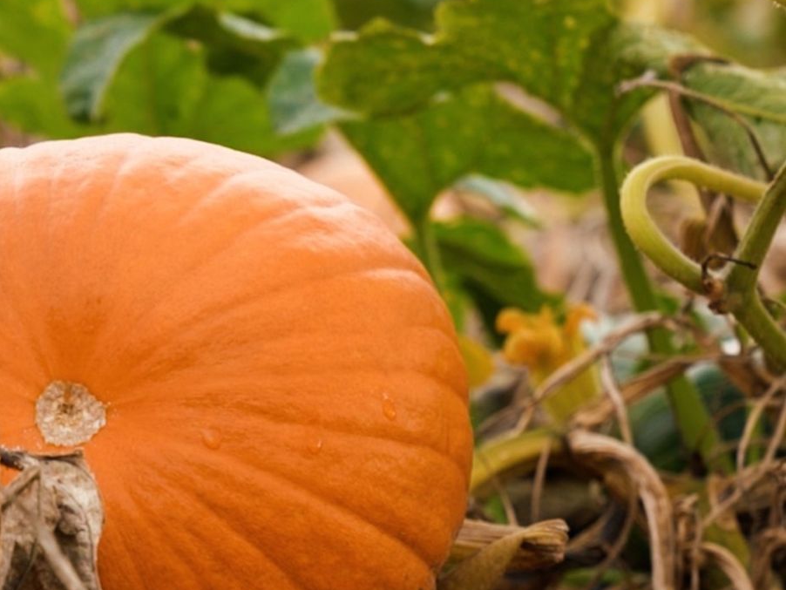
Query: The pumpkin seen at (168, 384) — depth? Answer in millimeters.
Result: Around 1110 millimeters.
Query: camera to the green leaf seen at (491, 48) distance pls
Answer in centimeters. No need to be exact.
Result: The camera is 125 centimeters from the green leaf seen at (491, 48).
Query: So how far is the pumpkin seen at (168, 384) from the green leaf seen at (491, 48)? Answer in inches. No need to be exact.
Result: ~10 inches
